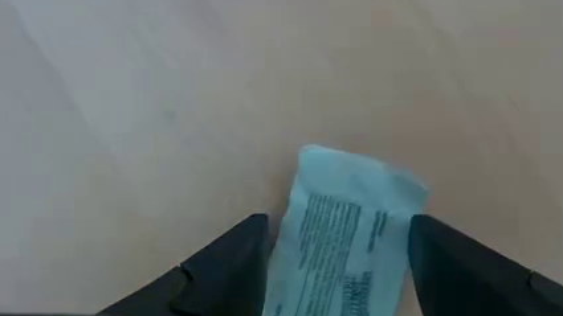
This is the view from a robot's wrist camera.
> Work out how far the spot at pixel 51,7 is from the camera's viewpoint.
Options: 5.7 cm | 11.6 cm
11.6 cm
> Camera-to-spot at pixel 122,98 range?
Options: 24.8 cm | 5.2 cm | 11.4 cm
11.4 cm
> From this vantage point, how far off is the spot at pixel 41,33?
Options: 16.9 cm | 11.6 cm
11.6 cm
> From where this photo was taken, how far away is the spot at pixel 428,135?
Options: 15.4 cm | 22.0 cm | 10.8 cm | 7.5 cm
10.8 cm
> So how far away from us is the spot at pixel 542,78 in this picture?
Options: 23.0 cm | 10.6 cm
10.6 cm
